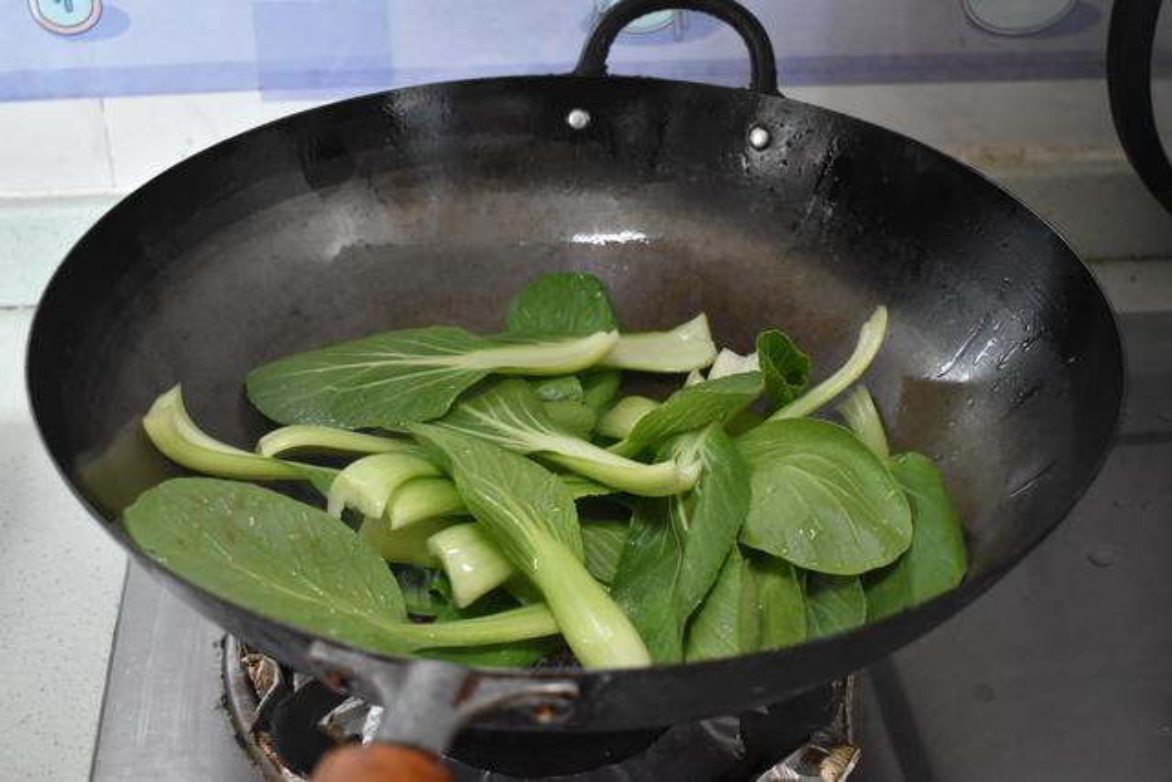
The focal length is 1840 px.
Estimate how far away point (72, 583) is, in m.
0.69
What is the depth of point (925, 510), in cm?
58.8
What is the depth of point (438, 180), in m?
0.71
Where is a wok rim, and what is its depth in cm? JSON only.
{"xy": [656, 671], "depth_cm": 46.3}
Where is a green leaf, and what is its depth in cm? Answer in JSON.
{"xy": [295, 566], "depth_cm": 55.6}
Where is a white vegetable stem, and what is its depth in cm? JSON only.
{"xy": [204, 445], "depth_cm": 60.7}
